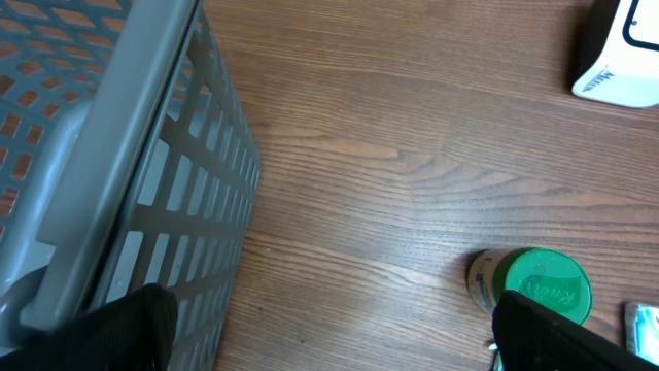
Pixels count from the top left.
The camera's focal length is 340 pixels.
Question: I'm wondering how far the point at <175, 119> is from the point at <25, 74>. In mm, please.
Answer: ~252mm

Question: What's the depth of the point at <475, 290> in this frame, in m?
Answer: ~0.315m

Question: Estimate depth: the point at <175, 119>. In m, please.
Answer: ~0.144m

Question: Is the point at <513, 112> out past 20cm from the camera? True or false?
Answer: True

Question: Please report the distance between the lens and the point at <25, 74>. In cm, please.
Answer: ~28.6cm

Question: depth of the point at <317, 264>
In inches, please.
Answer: ~13.7in

